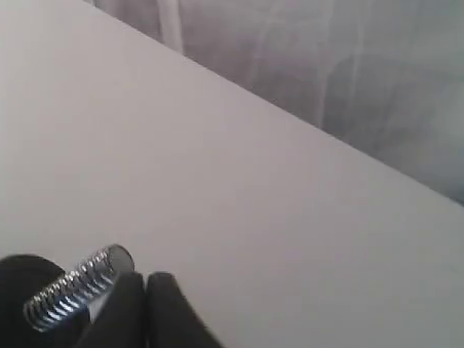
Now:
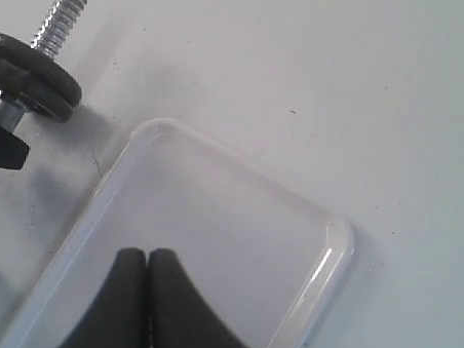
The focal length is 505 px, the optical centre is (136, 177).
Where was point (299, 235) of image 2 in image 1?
out of view
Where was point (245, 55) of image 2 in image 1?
[268, 300]
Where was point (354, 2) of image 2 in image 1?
[368, 267]
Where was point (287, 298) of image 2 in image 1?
out of view
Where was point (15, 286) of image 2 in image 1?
out of view
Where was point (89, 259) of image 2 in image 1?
out of view
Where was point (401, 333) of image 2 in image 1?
out of view
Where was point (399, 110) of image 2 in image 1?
out of view
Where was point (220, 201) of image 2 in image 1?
out of view
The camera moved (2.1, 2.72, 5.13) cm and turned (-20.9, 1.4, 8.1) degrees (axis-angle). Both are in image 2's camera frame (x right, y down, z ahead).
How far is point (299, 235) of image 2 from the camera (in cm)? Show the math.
Match in image 1: out of view, so can't triangulate
Depth by eye ≈ 41.1 cm
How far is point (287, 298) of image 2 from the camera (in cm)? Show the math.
Match in image 1: out of view, so can't triangulate
Depth by eye ≈ 39.8 cm
